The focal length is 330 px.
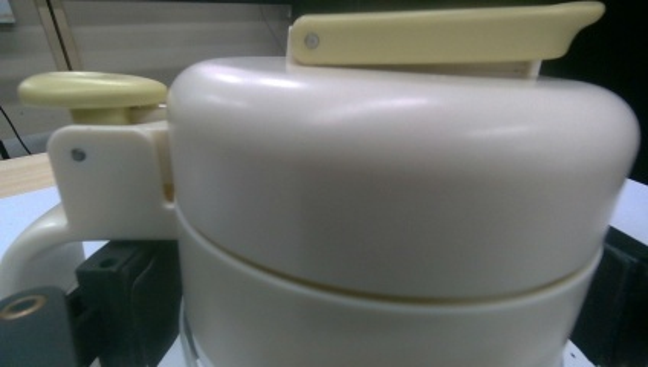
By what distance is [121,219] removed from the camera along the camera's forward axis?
0.068 m

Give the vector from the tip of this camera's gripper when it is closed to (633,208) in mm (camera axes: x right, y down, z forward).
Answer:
(279, 17, 193)

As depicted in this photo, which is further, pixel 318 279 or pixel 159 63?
pixel 159 63

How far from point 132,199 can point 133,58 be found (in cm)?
139.2

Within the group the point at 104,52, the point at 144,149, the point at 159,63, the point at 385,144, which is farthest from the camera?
the point at 159,63

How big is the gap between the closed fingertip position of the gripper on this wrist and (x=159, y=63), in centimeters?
140.1

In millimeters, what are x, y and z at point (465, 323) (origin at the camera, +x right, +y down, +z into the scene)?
(22, 21, 50)

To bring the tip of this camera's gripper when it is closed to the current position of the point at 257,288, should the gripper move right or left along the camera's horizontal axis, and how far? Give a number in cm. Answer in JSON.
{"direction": "left", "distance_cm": 2.1}

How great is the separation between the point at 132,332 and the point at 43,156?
1.105 ft

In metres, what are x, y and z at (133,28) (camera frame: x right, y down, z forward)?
(-0.666, -0.546, 1.158)

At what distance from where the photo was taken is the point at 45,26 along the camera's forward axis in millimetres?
1008

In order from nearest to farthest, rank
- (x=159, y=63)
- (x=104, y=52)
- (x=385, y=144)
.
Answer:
(x=385, y=144)
(x=104, y=52)
(x=159, y=63)

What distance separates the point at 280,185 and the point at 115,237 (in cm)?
4.5

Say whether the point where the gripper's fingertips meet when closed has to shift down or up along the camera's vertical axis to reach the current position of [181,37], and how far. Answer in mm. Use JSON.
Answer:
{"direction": "up", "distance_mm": 568}

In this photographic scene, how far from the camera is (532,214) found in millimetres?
45

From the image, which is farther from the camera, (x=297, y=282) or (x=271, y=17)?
(x=271, y=17)

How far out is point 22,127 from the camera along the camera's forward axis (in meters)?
1.091

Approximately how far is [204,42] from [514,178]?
1493mm

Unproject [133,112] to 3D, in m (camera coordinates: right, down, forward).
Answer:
(-0.038, -0.014, 0.066)

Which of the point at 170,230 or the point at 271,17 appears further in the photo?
the point at 271,17

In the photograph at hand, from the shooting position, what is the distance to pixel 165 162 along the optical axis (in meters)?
0.065

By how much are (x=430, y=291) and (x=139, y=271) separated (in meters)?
0.055

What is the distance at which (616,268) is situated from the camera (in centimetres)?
6.2

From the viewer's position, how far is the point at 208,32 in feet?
4.326

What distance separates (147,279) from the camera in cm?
6.7

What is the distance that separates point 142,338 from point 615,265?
3.64 inches

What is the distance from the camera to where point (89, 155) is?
62 mm
